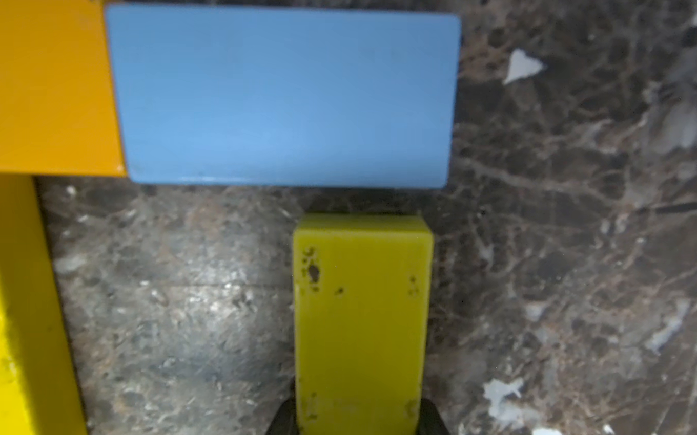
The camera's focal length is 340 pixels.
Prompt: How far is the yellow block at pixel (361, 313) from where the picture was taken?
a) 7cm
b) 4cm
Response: a

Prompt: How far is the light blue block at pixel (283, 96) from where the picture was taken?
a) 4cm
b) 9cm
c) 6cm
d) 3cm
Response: c

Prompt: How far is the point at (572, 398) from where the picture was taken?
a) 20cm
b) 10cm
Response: b

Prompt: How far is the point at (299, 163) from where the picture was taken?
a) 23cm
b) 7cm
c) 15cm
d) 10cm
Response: b

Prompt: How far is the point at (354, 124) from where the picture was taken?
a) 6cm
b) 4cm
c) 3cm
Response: a

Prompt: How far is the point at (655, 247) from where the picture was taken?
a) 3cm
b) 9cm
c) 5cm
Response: b

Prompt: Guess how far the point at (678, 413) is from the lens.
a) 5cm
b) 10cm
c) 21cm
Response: b

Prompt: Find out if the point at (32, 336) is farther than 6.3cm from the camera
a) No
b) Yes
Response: b

